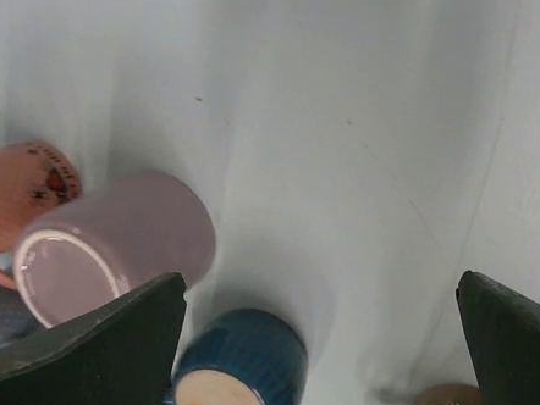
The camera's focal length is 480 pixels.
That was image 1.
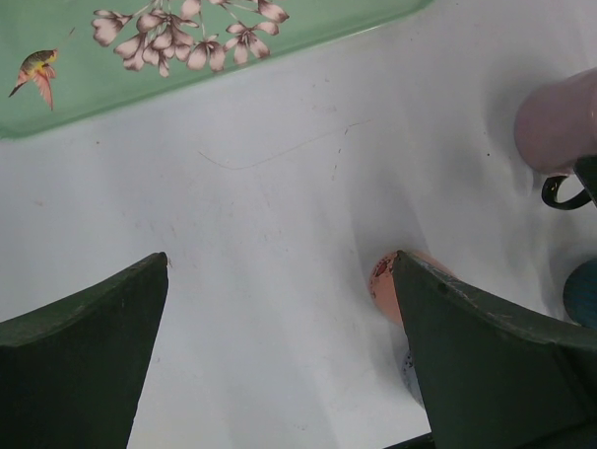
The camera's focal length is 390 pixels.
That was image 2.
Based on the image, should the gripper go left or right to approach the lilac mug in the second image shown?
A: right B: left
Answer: A
